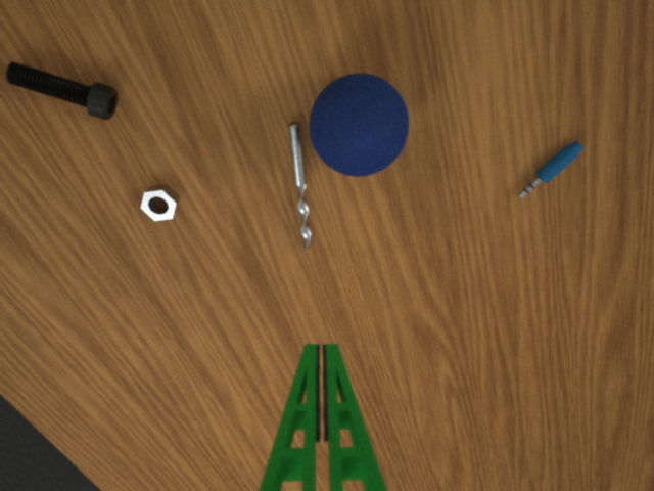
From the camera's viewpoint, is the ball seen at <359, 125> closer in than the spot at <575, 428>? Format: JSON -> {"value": true}
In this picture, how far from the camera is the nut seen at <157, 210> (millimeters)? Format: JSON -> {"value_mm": 231}
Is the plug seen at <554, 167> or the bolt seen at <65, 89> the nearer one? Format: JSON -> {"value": "bolt"}
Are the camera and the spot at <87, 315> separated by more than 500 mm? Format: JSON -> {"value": false}
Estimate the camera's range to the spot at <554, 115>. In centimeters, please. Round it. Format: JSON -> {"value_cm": 22}
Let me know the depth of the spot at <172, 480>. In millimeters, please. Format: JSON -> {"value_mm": 364}
